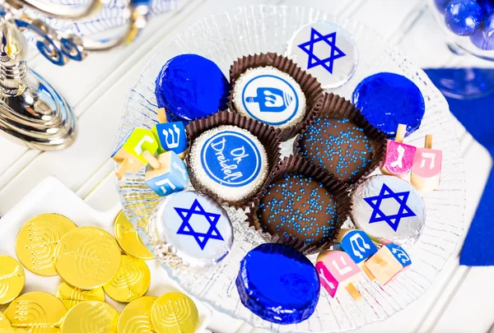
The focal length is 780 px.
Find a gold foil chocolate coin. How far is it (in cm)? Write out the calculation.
Location: (87, 257)
Endpoints: (55, 264), (119, 251)
Size in the image = √((119 - 55)² + (264 - 251)²) = 65 px
Real size ≈ 4.0 cm
Distance = focal length · real size / size in the image = 780 · 4.0 / 65 = 48.0 cm
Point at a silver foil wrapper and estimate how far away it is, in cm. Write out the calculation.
Location: (389, 210)
Endpoints: (356, 188), (421, 231)
Size in the image = √((421 - 356)² + (231 - 188)²) = 78 px
Real size ≈ 4.7 cm
Distance = focal length · real size / size in the image = 780 · 4.7 / 78 = 47.0 cm
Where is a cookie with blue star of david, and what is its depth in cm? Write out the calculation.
Location: (192, 229)
Endpoints: (156, 209), (229, 250)
Size in the image = √((229 - 156)² + (250 - 209)²) = 84 px
Real size ≈ 4.7 cm
Distance = focal length · real size / size in the image = 780 · 4.7 / 84 = 43.6 cm
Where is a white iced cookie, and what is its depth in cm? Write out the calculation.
Location: (229, 162)
Endpoints: (194, 140), (262, 184)
Size in the image = √((262 - 194)² + (184 - 140)²) = 81 px
Real size ≈ 4.9 cm
Distance = focal length · real size / size in the image = 780 · 4.9 / 81 = 47.2 cm
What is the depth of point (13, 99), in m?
0.48
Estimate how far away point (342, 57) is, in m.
0.51
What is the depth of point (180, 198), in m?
0.45
